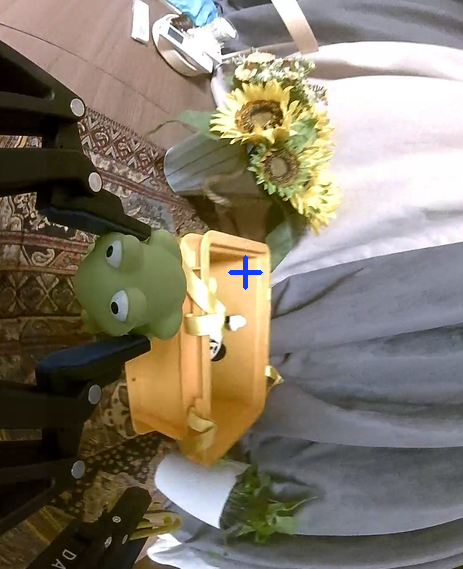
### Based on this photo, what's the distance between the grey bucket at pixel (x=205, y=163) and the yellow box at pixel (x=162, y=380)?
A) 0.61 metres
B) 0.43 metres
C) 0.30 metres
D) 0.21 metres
C

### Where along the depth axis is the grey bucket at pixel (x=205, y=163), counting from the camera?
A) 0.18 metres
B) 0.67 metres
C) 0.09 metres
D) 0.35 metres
D

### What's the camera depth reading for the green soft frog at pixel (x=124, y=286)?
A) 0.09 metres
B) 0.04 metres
A

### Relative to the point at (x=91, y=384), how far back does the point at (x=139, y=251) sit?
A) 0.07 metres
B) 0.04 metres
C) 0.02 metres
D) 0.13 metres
C

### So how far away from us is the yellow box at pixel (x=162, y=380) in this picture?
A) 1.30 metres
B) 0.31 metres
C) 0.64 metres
B

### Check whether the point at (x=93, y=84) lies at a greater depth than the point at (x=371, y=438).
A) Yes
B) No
B

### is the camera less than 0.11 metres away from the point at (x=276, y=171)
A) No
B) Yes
A

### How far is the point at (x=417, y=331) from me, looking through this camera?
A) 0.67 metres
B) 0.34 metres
B

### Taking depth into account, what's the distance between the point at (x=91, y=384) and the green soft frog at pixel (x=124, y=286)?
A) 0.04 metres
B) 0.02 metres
A

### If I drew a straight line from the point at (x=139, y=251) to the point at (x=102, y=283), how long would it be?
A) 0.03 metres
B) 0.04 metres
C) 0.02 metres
C

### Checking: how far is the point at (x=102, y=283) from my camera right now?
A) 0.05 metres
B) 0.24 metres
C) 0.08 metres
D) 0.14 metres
C

